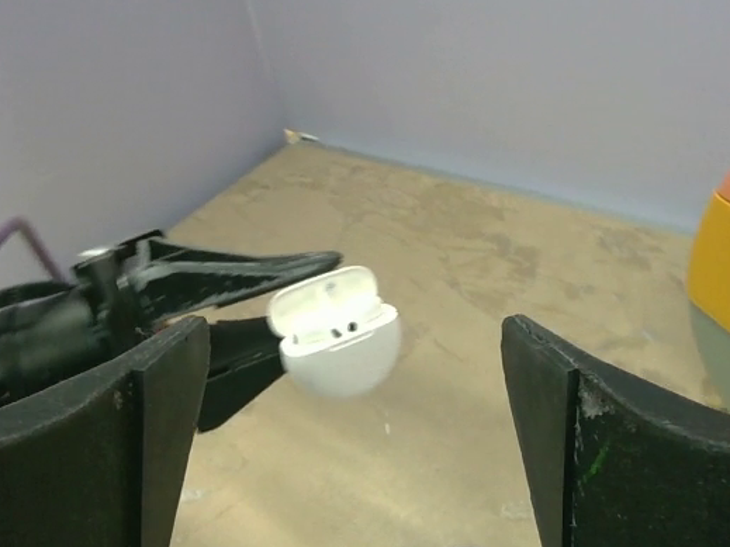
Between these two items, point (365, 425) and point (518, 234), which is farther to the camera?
point (518, 234)

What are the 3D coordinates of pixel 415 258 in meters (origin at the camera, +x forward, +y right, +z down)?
(0.588, 0.054, -0.016)

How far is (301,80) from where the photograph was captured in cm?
79.8

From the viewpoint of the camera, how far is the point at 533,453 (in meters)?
0.124

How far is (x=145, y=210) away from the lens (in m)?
0.732

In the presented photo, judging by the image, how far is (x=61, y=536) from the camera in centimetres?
7.6

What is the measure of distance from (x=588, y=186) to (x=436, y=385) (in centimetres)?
30.1

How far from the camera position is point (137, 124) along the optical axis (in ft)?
2.263

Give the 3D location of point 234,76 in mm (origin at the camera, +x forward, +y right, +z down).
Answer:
(781, -187, -281)

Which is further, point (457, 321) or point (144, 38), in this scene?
point (144, 38)

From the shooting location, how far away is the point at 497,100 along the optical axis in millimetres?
616

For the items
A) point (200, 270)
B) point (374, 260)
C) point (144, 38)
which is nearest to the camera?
point (200, 270)

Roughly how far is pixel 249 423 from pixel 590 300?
1.050 ft

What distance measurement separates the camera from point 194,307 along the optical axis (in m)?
0.213

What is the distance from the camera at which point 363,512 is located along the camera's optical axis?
0.392 meters

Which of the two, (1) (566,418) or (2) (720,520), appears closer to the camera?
(2) (720,520)

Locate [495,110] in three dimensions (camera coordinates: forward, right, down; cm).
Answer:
(62.5, 14.8, -18.5)

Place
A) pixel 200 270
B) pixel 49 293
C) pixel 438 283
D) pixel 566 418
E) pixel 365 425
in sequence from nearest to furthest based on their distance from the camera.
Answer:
pixel 566 418 < pixel 200 270 < pixel 49 293 < pixel 365 425 < pixel 438 283

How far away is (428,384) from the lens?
0.464m

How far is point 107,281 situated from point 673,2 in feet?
1.591

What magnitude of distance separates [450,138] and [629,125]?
21.7 centimetres

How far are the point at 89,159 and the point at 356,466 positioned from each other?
0.491 m
